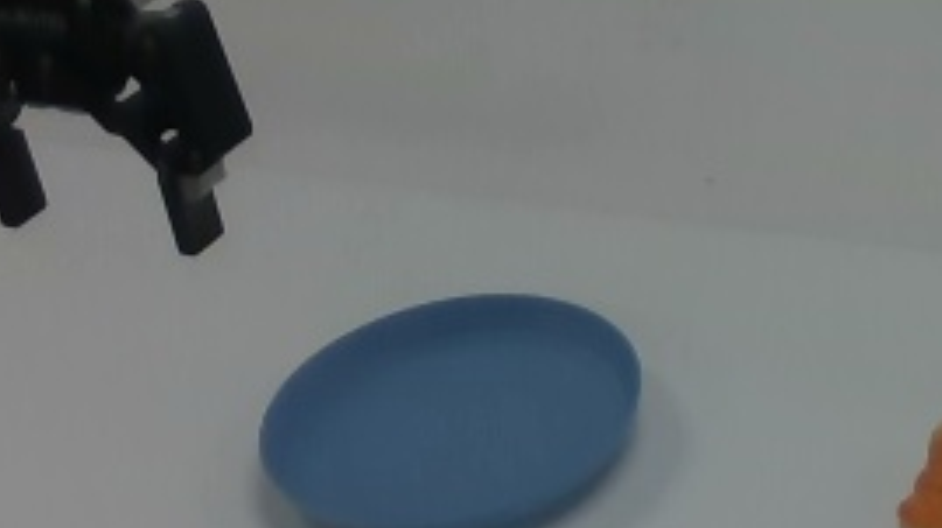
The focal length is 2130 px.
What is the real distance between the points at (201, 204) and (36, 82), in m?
0.078
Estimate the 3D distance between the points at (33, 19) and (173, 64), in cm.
6.5
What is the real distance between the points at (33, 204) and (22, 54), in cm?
9.0
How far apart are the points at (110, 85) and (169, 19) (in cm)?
4.6
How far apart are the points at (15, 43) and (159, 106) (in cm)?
5.9
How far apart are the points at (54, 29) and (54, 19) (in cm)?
0.5
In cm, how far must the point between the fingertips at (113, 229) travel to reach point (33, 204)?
4.4
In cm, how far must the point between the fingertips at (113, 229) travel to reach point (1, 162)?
5.3
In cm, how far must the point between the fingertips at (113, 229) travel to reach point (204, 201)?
6.0
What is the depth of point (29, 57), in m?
0.820
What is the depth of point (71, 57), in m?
0.808
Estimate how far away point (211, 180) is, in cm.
83.8
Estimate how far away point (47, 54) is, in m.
0.803
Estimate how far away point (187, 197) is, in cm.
83.3
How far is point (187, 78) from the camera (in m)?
0.795
